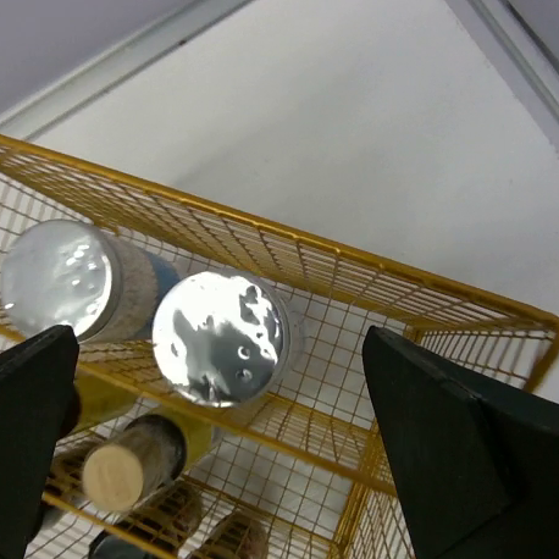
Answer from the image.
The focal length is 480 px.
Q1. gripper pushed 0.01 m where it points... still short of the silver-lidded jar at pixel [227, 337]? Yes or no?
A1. Yes.

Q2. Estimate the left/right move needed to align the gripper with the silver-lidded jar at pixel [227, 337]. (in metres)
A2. 0.004 m right.

